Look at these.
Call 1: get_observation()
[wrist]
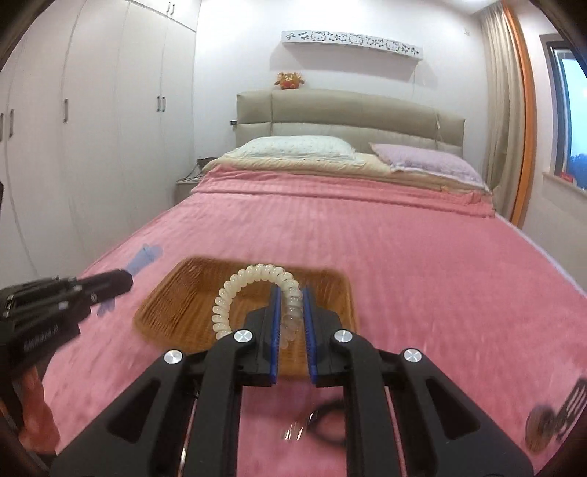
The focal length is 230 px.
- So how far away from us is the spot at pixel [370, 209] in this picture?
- 82.0cm
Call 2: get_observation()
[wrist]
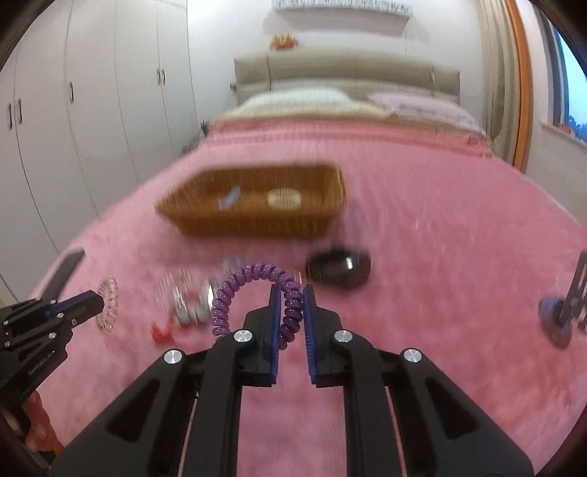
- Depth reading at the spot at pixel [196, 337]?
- 19.2cm
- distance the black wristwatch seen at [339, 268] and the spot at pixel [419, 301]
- 9.6cm
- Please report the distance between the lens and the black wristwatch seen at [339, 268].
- 22.5cm
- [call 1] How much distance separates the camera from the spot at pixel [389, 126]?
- 143.9cm
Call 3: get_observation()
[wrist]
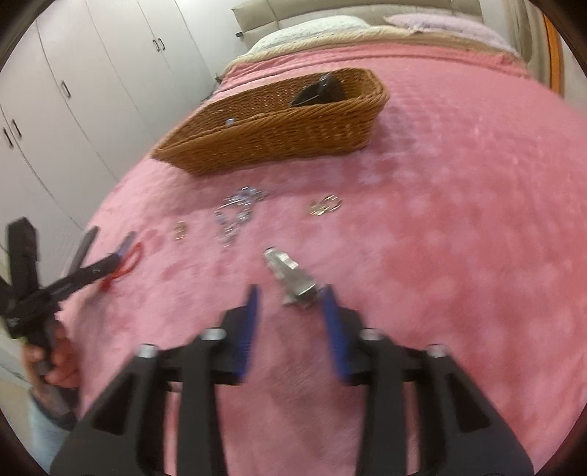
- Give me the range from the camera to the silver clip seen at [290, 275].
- 13.7cm
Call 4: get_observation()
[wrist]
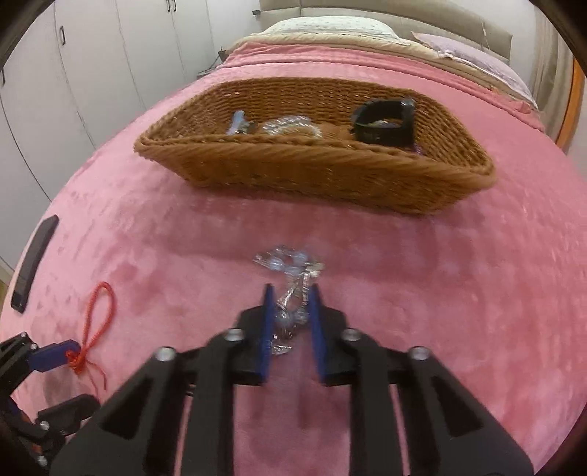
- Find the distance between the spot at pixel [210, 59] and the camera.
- 136.0cm
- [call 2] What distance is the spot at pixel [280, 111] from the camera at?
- 110.3cm
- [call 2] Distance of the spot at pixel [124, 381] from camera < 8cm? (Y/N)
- N
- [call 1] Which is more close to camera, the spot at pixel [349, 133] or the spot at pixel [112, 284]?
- the spot at pixel [112, 284]
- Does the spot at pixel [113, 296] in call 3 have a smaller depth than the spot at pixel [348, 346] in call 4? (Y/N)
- N
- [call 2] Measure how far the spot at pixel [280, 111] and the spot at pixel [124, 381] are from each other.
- 127.8cm
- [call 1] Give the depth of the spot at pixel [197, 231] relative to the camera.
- 62.3cm
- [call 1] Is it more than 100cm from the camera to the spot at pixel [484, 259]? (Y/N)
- N
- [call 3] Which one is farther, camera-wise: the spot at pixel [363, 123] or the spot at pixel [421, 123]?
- the spot at pixel [421, 123]
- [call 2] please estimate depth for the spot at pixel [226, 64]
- 151.6cm
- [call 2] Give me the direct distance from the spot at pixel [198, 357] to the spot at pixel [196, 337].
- 15.0cm
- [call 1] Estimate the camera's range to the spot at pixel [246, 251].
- 52.2cm
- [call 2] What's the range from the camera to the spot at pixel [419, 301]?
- 20.7cm
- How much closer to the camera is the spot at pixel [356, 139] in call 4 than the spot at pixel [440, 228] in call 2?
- 12.2cm
